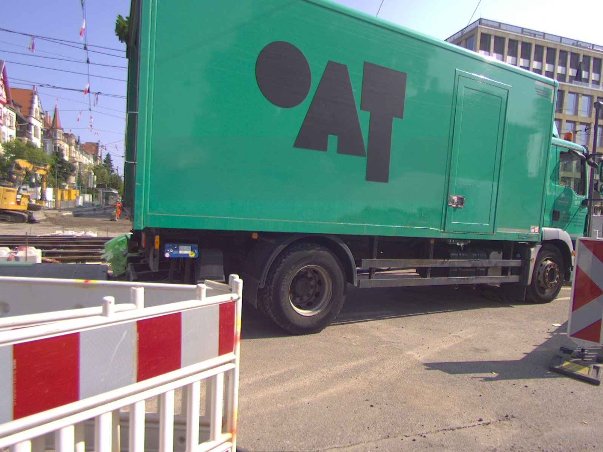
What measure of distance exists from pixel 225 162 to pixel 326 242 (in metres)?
1.67

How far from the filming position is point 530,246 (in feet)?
20.3

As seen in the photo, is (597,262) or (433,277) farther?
(433,277)

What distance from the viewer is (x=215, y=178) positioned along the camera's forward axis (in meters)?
3.67

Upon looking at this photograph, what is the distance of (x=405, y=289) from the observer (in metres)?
6.95

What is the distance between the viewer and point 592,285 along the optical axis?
3924 millimetres

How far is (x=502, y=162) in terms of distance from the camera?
5703mm

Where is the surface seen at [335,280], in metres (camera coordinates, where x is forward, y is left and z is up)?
(4.47, -0.40, -0.63)

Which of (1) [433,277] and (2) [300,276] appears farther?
(1) [433,277]

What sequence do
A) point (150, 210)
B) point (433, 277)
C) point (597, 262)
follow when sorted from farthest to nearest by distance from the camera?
point (433, 277) > point (597, 262) > point (150, 210)

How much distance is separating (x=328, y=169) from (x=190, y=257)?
5.96ft

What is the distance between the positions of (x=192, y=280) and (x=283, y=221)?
114 centimetres

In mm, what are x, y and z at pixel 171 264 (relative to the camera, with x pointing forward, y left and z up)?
(3940, 1397, -395)

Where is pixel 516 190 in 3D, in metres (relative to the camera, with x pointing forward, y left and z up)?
(5.94, -3.37, 0.54)

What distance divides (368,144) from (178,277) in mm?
2691

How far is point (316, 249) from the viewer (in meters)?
4.38

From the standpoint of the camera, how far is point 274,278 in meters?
3.98

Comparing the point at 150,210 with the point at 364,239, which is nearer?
the point at 150,210

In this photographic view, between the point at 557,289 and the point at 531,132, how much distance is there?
2.82 m

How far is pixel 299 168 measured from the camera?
4105 mm

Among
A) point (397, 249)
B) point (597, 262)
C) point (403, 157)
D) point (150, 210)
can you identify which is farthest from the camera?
point (397, 249)

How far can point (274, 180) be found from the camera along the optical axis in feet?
13.0

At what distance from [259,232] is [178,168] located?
1225 millimetres
